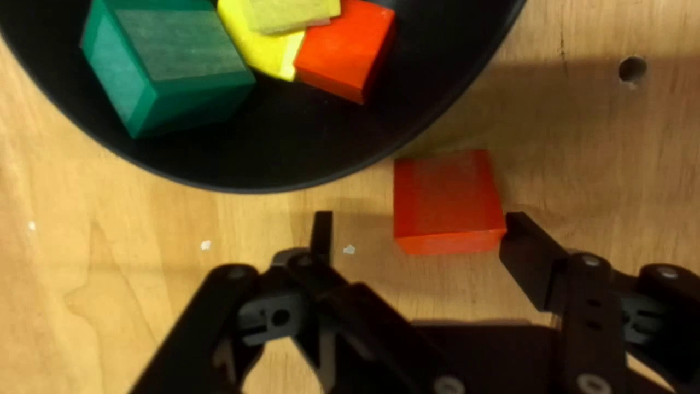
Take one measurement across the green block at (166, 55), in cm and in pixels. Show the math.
Actual size ≈ 4.6 cm
Endpoints: (106, 90), (221, 24)
Apparent size = sqrt((221 - 106)^2 + (90 - 24)^2) = 133 px
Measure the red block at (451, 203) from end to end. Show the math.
Actual size ≈ 3.9 cm
Endpoints: (393, 211), (499, 197)
Apparent size = sqrt((499 - 393)^2 + (211 - 197)^2) = 107 px
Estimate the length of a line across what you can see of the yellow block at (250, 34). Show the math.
Actual size ≈ 3.1 cm
Endpoints: (220, 18), (295, 58)
Apparent size = sqrt((295 - 220)^2 + (58 - 18)^2) = 85 px
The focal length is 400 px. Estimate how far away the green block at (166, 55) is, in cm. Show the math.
Distance from the camera = focal length * actual size / apparent size = 400 * 4.6 / 133 = 13.8 cm
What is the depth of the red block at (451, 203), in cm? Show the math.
Distance from the camera = focal length * actual size / apparent size = 400 * 3.9 / 107 = 14.6 cm
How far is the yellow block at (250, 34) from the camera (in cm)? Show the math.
Distance from the camera = focal length * actual size / apparent size = 400 * 3.1 / 85 = 14.6 cm
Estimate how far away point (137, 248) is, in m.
0.220
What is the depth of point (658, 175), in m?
0.162
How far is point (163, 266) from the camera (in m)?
0.220
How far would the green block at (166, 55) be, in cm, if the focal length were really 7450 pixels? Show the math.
Distance from the camera = focal length * actual size / apparent size = 7450 * 4.6 / 133 = 257.7 cm
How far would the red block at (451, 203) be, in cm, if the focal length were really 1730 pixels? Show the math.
Distance from the camera = focal length * actual size / apparent size = 1730 * 3.9 / 107 = 63.1 cm
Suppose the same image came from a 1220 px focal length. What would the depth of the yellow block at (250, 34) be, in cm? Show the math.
Distance from the camera = focal length * actual size / apparent size = 1220 * 3.1 / 85 = 44.5 cm
